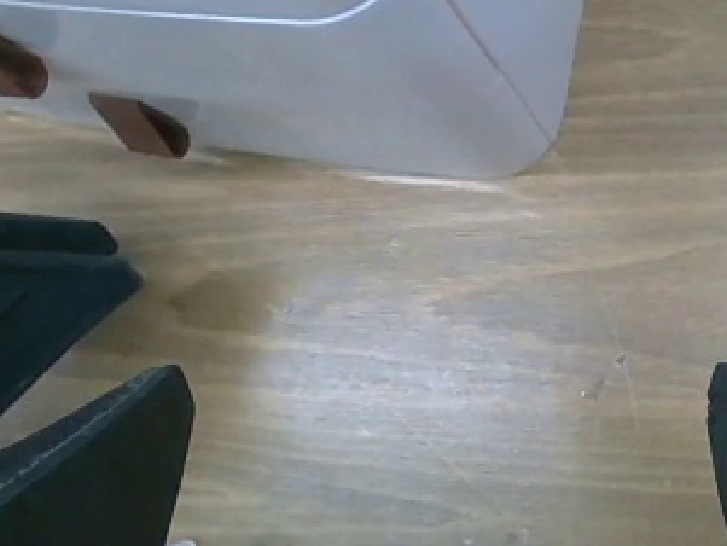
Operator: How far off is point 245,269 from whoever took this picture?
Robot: 37.4cm
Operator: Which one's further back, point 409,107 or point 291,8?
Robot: Point 409,107
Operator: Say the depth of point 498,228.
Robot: 33.8cm
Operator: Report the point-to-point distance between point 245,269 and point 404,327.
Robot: 6.9cm
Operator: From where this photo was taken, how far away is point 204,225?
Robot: 38.3cm
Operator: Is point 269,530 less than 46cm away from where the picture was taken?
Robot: Yes
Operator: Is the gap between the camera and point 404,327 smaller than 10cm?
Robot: No
